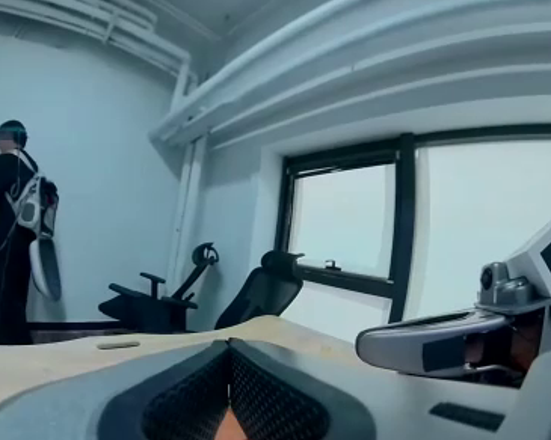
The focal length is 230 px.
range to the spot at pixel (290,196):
1.814 meters.
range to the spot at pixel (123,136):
1.754 meters.
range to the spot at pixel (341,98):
1.317 meters.
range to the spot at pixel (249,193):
1.706 meters.
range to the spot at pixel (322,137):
1.512 meters.
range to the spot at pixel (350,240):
1.523 meters.
